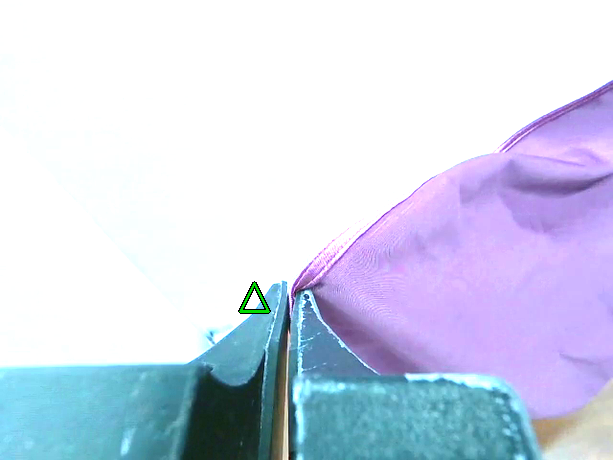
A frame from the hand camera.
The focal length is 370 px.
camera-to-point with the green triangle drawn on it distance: 703 millimeters
